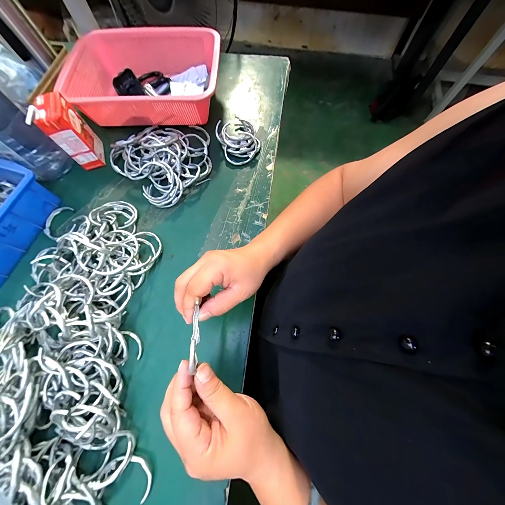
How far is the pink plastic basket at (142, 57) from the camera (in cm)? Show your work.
Edge pixels: (56, 79), (217, 78)
Real size ≈ 34.0 cm
Size in the image = sqrt((217 - 56)^2 + (79 - 78)^2) = 161 px
Focal length ≈ 220 px
Distance from the camera = focal length * real size / size in the image = 220 * 34.0 / 161 = 46.5 cm
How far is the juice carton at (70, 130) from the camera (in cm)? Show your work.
Edge pixels: (29, 105), (105, 165)
Real size ≈ 17.7 cm
Size in the image = sqrt((105 - 29)^2 + (165 - 105)^2) = 97 px
Distance from the camera = focal length * real size / size in the image = 220 * 17.7 / 97 = 40.1 cm
